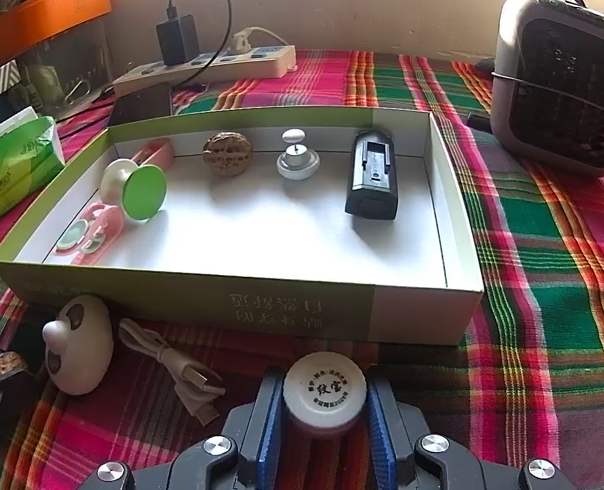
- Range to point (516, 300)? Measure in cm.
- 14.2 cm
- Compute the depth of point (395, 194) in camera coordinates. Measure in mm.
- 175 mm
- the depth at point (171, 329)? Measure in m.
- 0.147 m
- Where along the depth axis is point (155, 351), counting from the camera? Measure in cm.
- 13.0 cm
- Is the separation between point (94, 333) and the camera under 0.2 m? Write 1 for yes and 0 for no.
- 1
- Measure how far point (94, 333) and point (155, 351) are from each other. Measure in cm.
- 2.8 cm
